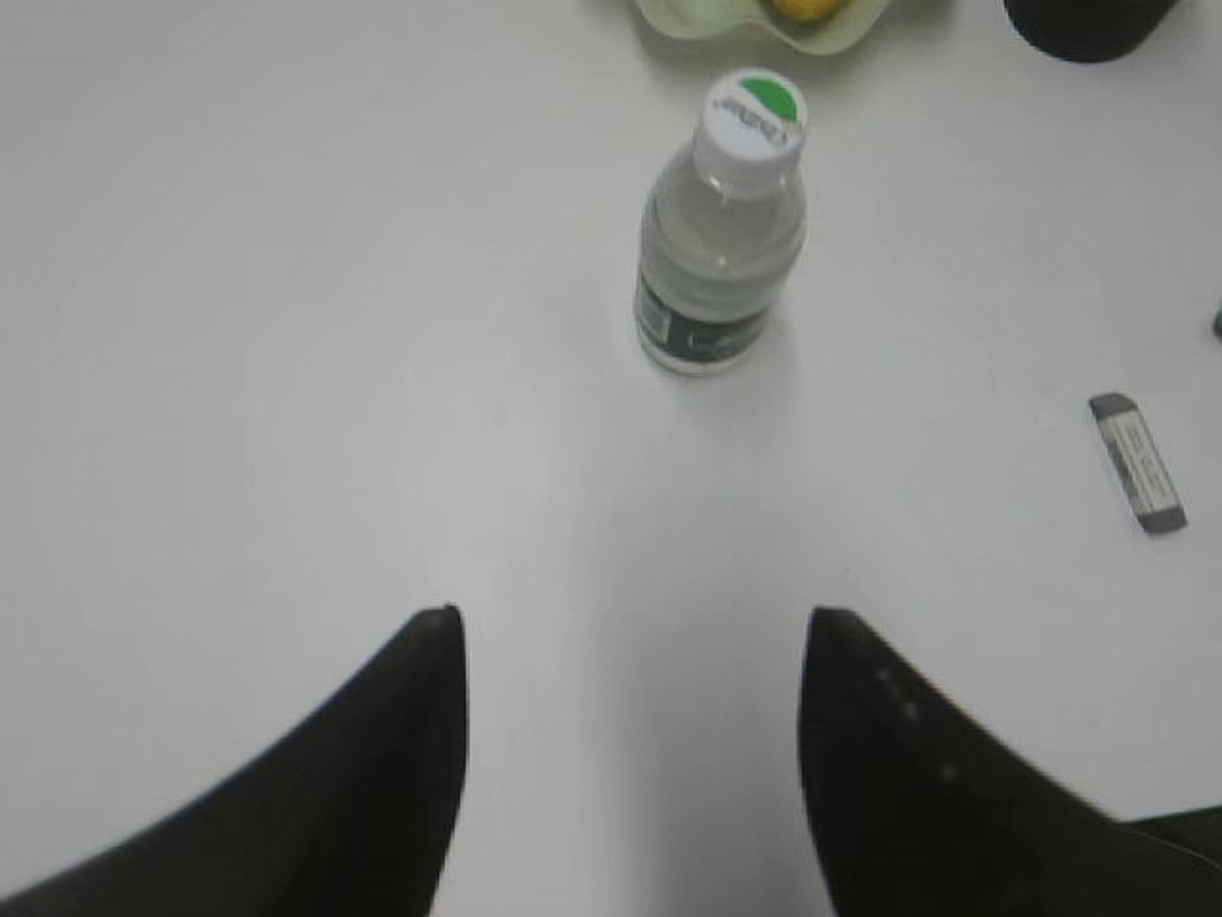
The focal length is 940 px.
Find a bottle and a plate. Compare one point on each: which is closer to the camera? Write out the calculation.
Bottle: pixel (722, 228), depth ≈ 30.8 cm
Plate: pixel (680, 27), depth ≈ 43.5 cm
Depths: 30.8 < 43.5
Closer: bottle
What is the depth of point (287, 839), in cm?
7.0
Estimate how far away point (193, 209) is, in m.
0.45
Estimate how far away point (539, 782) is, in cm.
38.7
